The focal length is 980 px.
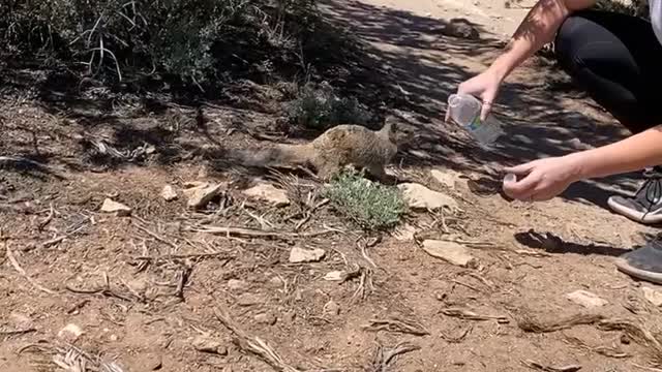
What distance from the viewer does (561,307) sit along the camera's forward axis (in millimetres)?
2863

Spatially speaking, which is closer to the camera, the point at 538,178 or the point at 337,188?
the point at 538,178

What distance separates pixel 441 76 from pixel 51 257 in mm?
3483

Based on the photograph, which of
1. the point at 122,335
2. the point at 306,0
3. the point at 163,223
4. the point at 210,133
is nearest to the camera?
the point at 122,335

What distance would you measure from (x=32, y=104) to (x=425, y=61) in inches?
127

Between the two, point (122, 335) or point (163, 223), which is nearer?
point (122, 335)

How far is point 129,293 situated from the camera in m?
2.62

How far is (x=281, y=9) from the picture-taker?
15.6ft

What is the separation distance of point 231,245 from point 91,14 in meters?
1.43

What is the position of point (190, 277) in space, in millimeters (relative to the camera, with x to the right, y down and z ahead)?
(-393, 257, 2734)

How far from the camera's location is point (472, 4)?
370 inches

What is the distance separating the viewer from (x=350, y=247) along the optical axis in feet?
9.79

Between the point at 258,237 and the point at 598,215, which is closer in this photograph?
the point at 258,237

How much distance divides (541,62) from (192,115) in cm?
345

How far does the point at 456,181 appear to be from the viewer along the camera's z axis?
12.1ft

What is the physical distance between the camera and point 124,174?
10.5 ft

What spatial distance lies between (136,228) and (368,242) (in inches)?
28.0

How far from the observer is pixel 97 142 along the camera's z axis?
3.34 meters

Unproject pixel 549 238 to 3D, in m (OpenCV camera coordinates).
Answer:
(0.74, 0.18, 3.28)

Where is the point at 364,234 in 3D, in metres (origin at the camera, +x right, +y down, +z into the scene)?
(0.11, 0.15, 3.07)

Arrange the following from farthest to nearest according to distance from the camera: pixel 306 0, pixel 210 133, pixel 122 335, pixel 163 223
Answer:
pixel 306 0
pixel 210 133
pixel 163 223
pixel 122 335

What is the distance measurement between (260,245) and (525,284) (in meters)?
0.82

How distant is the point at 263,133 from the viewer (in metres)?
3.70
